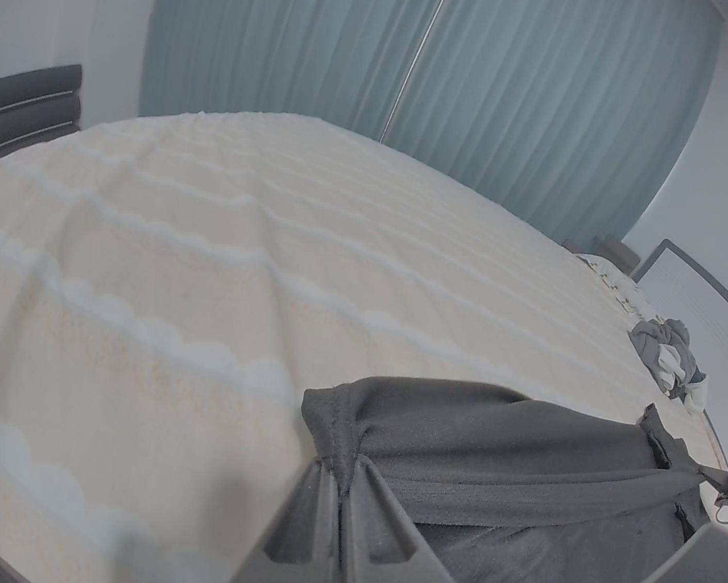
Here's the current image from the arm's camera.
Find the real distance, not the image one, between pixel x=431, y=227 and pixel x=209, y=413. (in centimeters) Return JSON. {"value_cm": 36.6}
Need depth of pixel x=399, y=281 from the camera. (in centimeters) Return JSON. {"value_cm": 22.7}
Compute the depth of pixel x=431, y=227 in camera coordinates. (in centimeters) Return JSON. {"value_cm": 38.7}
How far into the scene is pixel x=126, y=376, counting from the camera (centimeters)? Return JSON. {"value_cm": 8.2}
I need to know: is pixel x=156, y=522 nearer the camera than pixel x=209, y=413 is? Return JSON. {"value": true}
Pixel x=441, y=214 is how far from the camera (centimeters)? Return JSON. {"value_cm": 48.6}
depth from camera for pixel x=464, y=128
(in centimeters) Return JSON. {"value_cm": 130.9}
